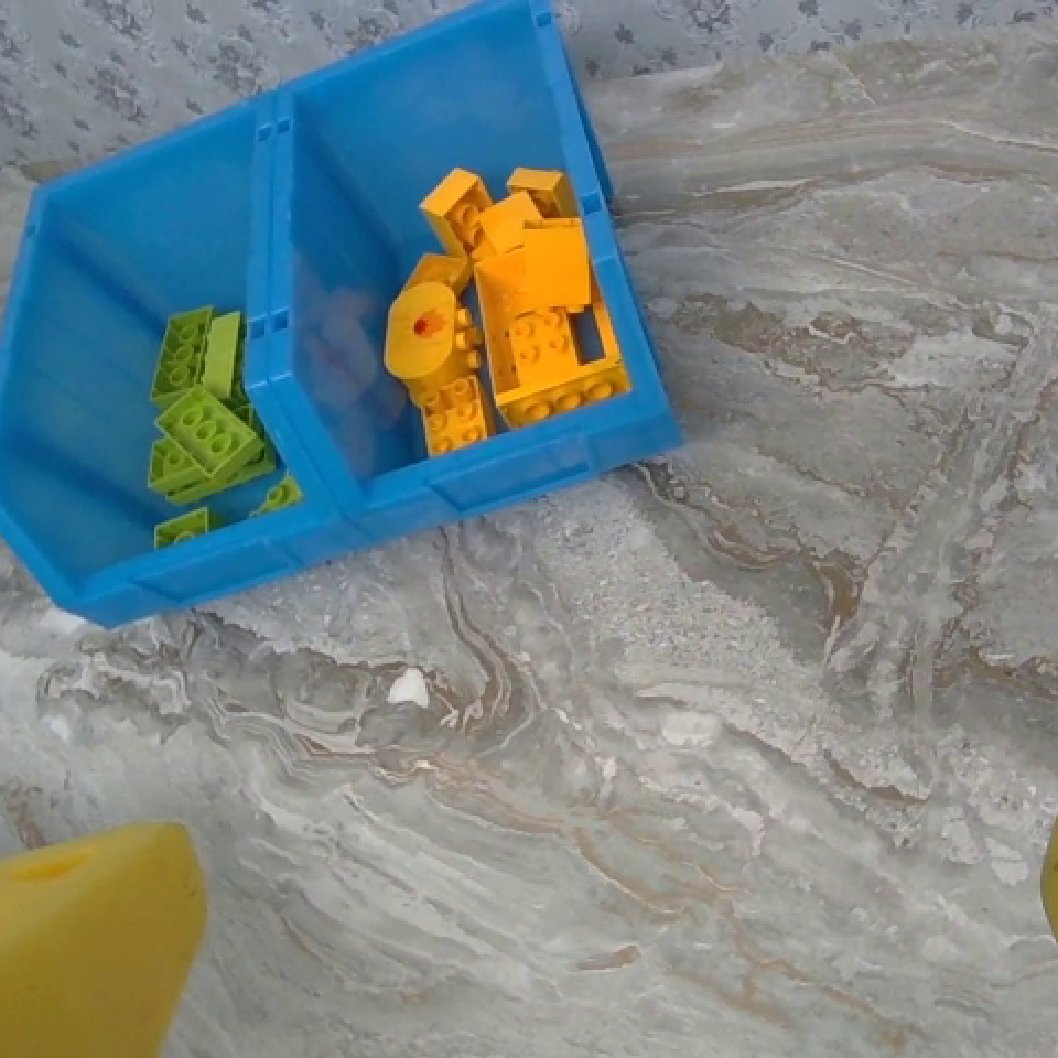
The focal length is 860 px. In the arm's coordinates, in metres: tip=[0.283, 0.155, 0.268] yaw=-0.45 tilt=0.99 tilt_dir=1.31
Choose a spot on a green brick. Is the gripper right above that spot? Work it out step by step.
Green brick: pixel (221, 441)
Where the gripper would land: (826, 966)
Error right in the image ≈ -0.272 m
Error up in the image ≈ 0.254 m
Image right, in the arm's axes = (cos(yaw), sin(yaw)) = (cos(-0.45), sin(-0.45)) = (0.900, -0.435)
Image up, in the arm's axes = (-sin(yaw), cos(yaw)) = (0.435, 0.900)
Move = error right * image right + error up * image up = -0.272 * (0.900, -0.435) + 0.254 * (0.435, 0.900) = (-0.134, 0.347) m
New position = tip + move = (0.283, 0.155) + (-0.134, 0.347) = (0.149, 0.502) m
Length of the move = sqrt((-0.134)^2 + 0.347^2) = 0.372 m
Lined up (within 0.02 m)? 0.372 >= 0.02, so no
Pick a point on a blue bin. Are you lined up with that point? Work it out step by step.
Blue bin: pixel (274, 210)
Where the gripper would land: (826, 966)
Error right in the image ≈ -0.200 m
Error up in the image ≈ 0.319 m
Image right, in the arm's axes = (cos(yaw), sin(yaw)) = (cos(-0.45), sin(-0.45)) = (0.900, -0.435)
Image up, in the arm's axes = (-sin(yaw), cos(yaw)) = (0.435, 0.900)
Move = error right * image right + error up * image up = -0.200 * (0.900, -0.435) + 0.319 * (0.435, 0.900) = (-0.041, 0.374) m
New position = tip + move = (0.283, 0.155) + (-0.041, 0.374) = (0.242, 0.529) m
Length of the move = sqrt((-0.041)^2 + 0.374^2) = 0.376 m
Lined up (within 0.02 m)? 0.376 >= 0.02, so no
